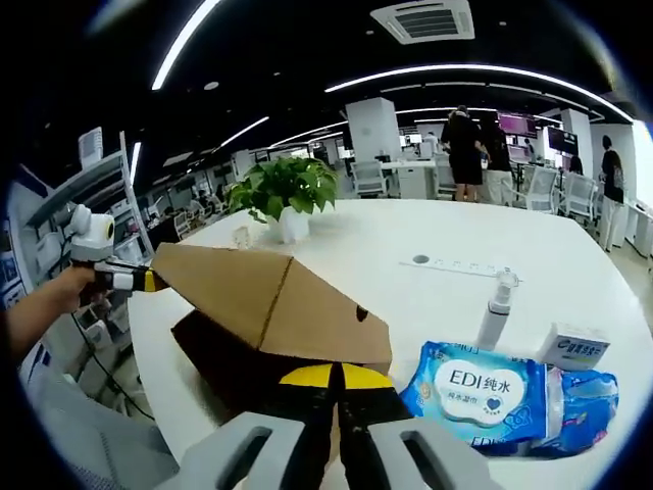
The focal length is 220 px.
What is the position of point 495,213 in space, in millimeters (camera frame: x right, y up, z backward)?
(625, 191, -663)

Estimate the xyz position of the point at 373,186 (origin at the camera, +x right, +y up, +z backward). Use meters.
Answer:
(0.591, 1.181, -3.162)

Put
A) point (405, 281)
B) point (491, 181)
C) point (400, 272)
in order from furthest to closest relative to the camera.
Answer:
point (491, 181) → point (400, 272) → point (405, 281)

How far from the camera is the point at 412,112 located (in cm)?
507.9

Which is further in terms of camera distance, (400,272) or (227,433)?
(400,272)

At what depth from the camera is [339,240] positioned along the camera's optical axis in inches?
26.76

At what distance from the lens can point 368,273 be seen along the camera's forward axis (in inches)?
18.73

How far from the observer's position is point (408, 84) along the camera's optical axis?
354.3 centimetres

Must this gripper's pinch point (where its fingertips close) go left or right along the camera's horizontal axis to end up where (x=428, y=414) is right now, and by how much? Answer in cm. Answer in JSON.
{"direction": "right", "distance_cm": 7.9}

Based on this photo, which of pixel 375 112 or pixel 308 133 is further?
pixel 308 133

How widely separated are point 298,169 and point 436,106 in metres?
6.254

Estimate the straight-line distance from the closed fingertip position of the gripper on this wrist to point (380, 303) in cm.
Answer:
26.1

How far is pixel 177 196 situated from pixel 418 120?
7473 millimetres

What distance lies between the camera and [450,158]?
2167 mm

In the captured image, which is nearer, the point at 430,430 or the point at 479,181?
the point at 430,430

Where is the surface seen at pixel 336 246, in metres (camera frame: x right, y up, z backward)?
(0.001, 0.048, -0.639)

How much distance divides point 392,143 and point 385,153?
382mm

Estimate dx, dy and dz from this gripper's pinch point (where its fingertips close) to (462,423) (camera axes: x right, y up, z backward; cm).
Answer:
(11.2, -10.0, -1.1)

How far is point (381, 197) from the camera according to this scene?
3264 millimetres

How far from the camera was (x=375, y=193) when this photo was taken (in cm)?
319.5

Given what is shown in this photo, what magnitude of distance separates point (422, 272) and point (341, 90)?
201.47 inches

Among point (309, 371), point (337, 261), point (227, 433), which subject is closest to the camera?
point (227, 433)

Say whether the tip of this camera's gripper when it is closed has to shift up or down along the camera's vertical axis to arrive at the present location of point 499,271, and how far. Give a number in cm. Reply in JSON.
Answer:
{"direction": "up", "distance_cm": 3.7}

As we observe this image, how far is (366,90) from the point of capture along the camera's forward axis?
3.947m

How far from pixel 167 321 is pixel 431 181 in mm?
3300

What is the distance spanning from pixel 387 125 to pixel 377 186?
2.826m

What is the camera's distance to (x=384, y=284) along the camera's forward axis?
0.426m
